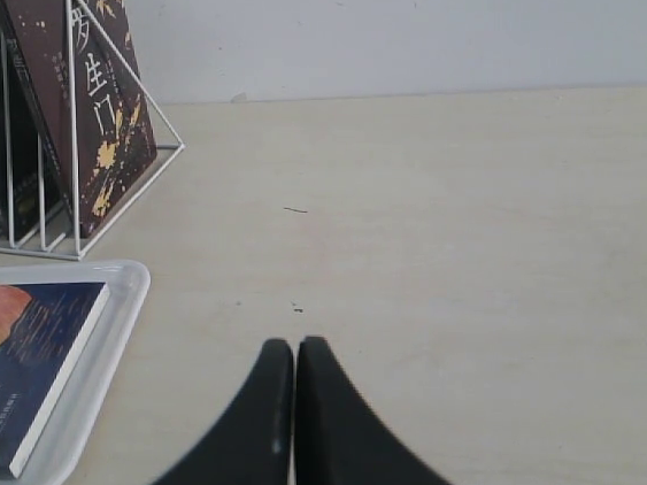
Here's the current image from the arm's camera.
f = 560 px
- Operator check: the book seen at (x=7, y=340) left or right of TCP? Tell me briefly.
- Hmm, left.
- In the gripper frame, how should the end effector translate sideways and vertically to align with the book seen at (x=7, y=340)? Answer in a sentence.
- Move the gripper 181 mm to the left and 121 mm down.
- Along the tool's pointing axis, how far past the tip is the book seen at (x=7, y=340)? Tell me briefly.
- About 215 mm.
